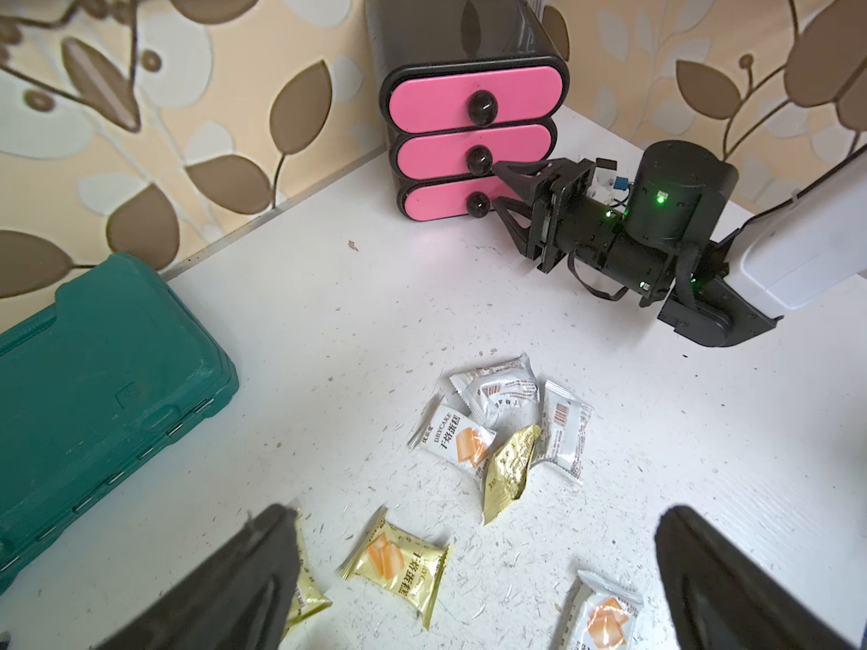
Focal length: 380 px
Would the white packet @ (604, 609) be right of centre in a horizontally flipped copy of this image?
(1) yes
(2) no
2
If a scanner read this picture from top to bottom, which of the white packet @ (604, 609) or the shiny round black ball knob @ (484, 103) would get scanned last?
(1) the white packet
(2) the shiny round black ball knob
1
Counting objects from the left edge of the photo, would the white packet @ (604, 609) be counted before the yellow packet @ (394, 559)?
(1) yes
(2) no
2
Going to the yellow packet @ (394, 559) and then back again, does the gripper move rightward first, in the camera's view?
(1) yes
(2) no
2
